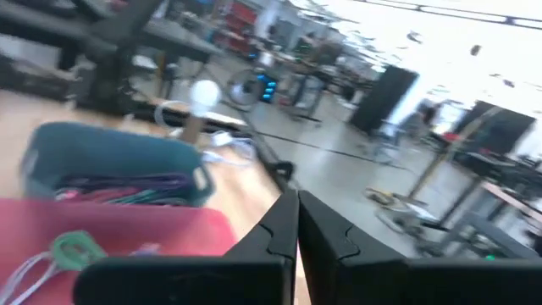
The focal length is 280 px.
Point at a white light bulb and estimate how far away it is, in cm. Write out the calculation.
Pixel: (206, 93)
Opposite edges: (205, 80), (205, 113)
Apparent span = 113 - 80 = 33 px
Actual span ≈ 6.8 cm
Depth = focal length · actual span / apparent span = 280 · 6.8 / 33 = 57.7 cm
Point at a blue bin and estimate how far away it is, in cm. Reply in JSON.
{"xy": [72, 147], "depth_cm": 34.7}
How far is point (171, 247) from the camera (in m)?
0.339
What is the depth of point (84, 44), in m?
0.520
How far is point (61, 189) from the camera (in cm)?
34.0
